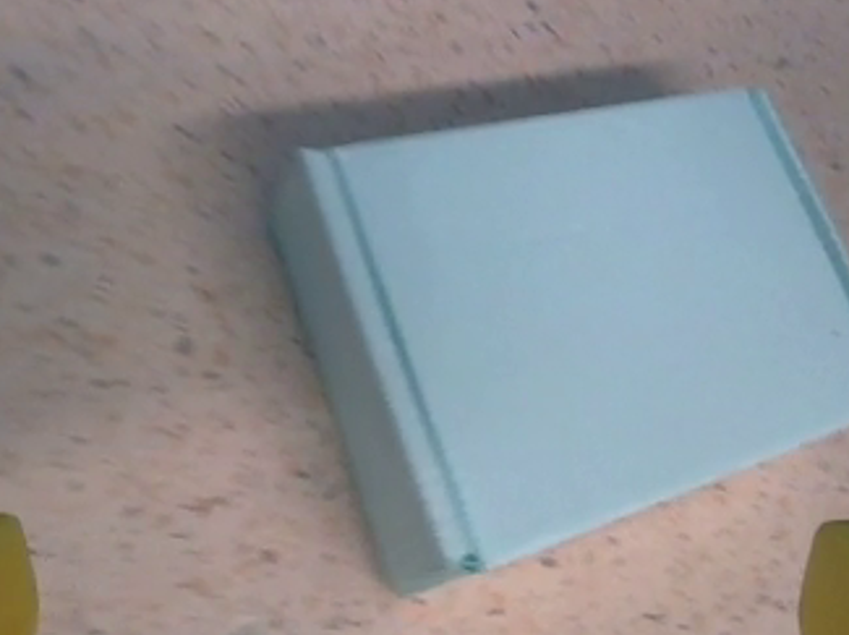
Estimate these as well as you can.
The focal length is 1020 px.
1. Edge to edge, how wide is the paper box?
about 101 mm
